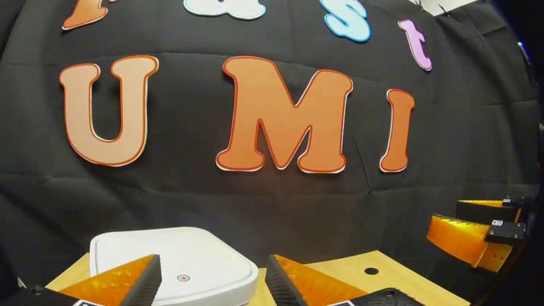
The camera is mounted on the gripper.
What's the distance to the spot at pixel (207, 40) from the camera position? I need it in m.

0.525

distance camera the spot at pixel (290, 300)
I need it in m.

0.097

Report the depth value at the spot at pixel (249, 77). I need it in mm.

563

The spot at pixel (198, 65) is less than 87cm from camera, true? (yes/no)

Yes

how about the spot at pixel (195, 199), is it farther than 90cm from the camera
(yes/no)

No

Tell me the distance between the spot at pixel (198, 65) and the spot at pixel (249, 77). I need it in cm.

13.7

